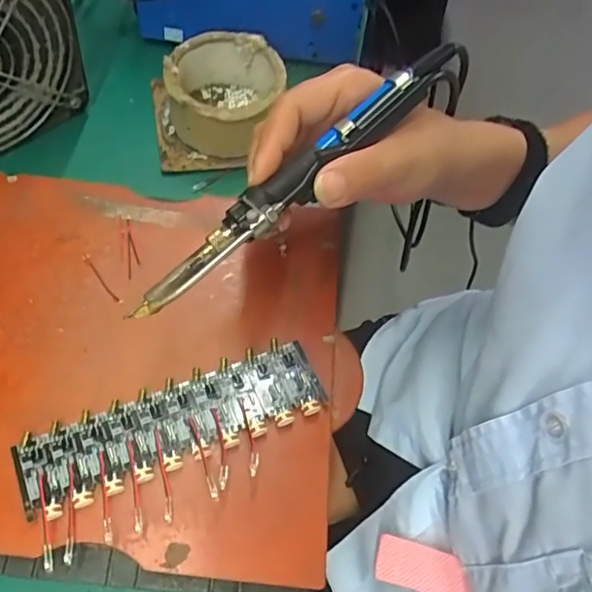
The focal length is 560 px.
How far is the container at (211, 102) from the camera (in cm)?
42.2
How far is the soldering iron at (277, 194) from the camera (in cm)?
27.4
